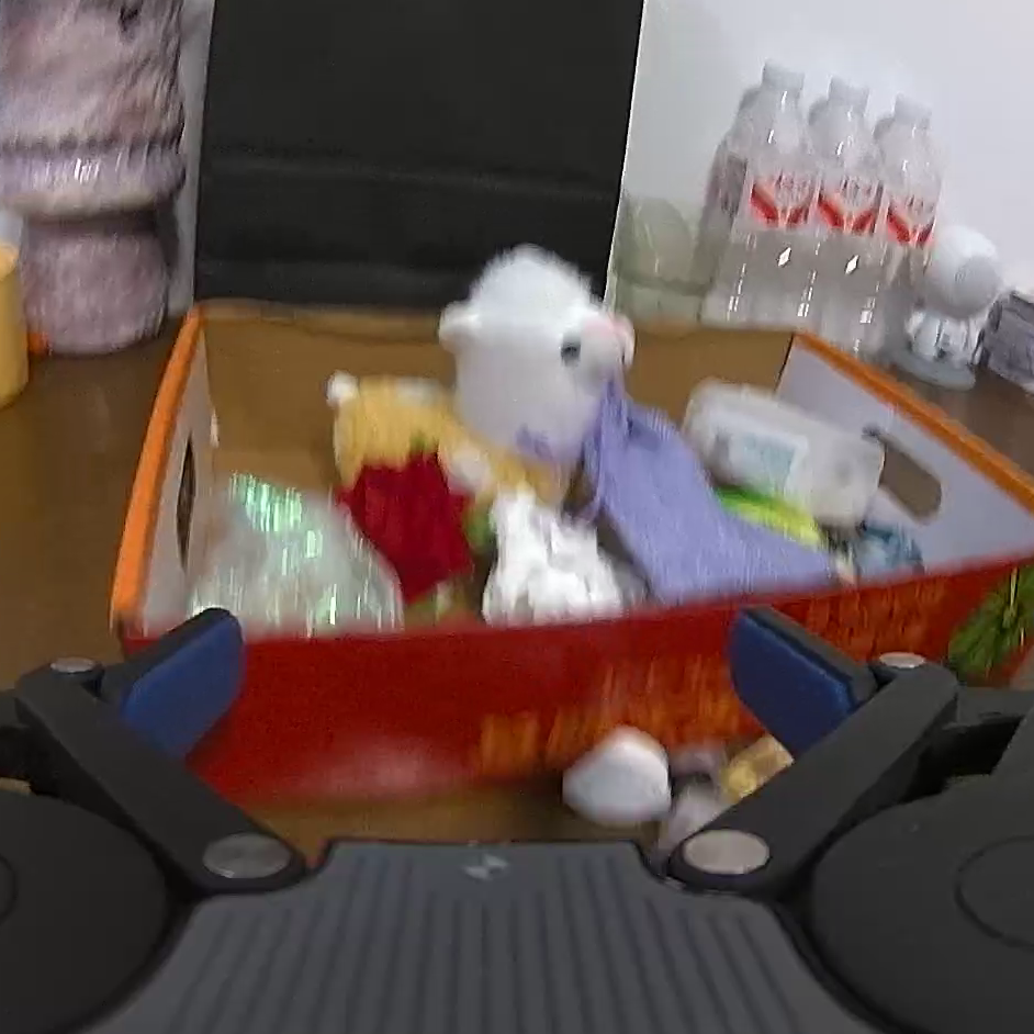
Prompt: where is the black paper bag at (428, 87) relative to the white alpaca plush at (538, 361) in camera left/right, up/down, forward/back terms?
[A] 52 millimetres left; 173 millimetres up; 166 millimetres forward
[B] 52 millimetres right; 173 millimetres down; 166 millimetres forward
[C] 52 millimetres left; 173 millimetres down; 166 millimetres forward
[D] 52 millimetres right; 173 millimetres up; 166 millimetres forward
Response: A

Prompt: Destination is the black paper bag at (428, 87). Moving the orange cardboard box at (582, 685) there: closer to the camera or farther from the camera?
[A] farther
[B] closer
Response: A

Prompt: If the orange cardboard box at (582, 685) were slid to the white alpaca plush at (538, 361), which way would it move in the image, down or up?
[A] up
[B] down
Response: A

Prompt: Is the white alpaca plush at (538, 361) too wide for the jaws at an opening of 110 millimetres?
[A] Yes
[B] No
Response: B

